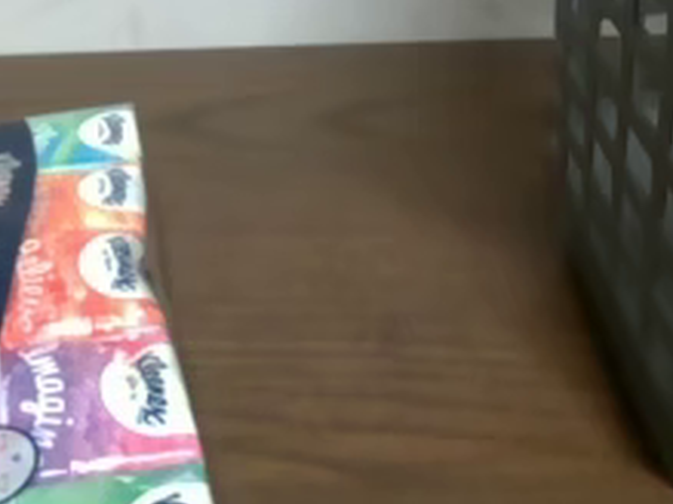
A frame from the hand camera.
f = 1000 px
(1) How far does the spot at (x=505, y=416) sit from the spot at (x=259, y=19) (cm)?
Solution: 33.8
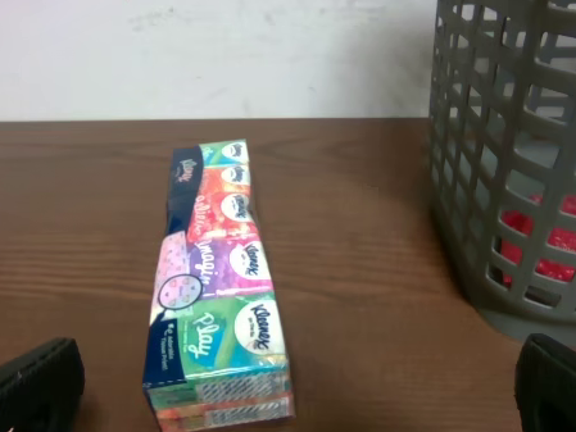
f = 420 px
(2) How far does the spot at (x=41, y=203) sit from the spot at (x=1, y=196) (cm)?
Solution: 5.4
